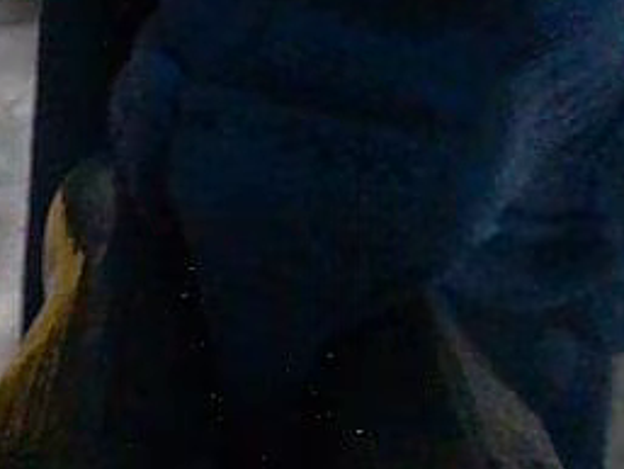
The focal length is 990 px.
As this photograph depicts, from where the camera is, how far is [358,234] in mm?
64

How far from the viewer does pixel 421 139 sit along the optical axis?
6.3 cm

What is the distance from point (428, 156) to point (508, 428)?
0.056ft

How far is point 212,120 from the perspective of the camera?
63 mm

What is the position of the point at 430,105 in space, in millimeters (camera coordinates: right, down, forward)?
(7, -8, 63)

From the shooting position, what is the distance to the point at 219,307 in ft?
0.211

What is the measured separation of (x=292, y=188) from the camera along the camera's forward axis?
0.206 ft

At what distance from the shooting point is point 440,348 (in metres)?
0.064

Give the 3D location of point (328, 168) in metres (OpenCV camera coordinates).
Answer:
(0.001, -0.004, 0.063)

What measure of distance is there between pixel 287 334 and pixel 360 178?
11 mm

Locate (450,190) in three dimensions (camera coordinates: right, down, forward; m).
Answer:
(0.008, -0.003, 0.064)

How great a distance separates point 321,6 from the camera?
0.063 meters

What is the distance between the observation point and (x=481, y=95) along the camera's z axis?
64 millimetres

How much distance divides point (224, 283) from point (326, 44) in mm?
17

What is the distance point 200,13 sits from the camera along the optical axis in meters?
0.064
